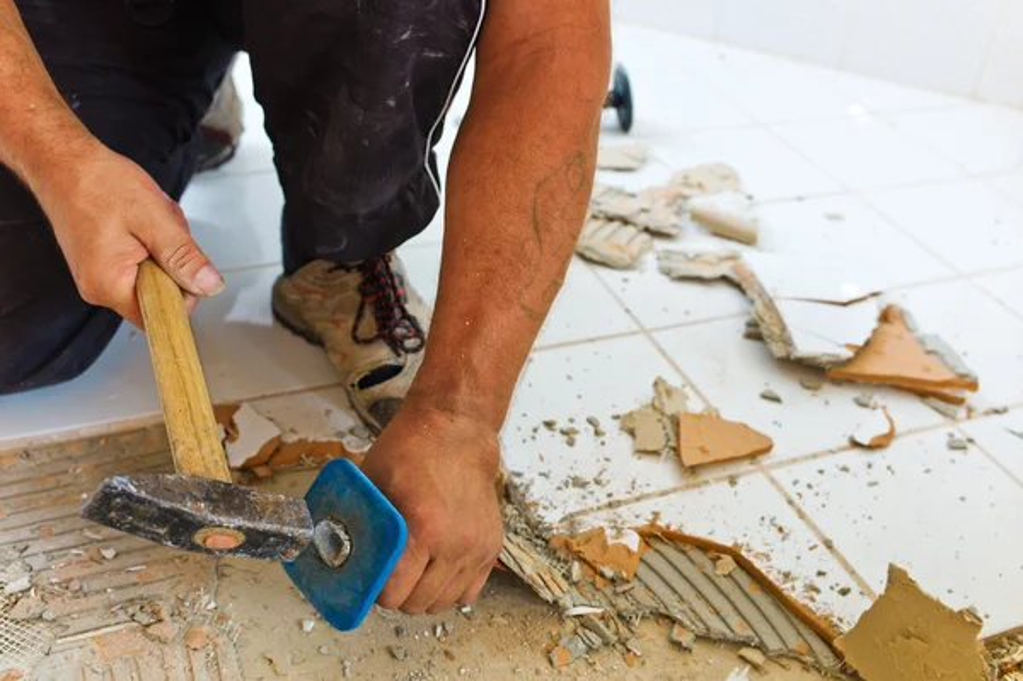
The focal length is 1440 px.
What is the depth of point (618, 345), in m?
1.29
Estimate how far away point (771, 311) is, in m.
1.31
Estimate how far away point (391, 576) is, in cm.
87.5
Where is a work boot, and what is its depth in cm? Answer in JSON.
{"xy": [360, 328], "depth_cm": 120.0}
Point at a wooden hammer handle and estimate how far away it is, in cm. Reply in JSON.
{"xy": [179, 378], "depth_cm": 89.5}
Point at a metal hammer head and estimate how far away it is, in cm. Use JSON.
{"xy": [202, 514], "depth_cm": 80.9}
